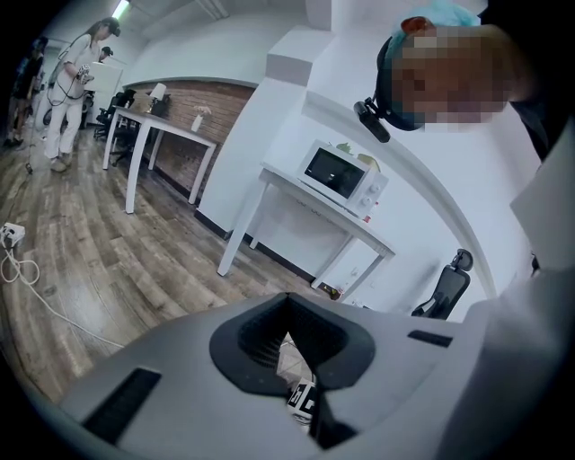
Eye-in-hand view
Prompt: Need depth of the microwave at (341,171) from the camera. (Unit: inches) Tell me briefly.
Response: The microwave at (341,171) sits 24.5 inches from the camera.

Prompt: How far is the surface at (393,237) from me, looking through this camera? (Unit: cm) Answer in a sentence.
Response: The z-distance from the camera to the surface at (393,237) is 105.6 centimeters.

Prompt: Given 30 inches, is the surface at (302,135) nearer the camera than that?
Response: no

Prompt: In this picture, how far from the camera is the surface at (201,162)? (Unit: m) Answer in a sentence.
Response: From the lens, the surface at (201,162) is about 1.292 meters away.

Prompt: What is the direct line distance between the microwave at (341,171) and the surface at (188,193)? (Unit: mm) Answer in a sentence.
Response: The actual distance between the microwave at (341,171) and the surface at (188,193) is close to 1667 millimeters.

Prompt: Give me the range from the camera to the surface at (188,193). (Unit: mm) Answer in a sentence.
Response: In camera coordinates, the surface at (188,193) has a depth of 1402 millimeters.

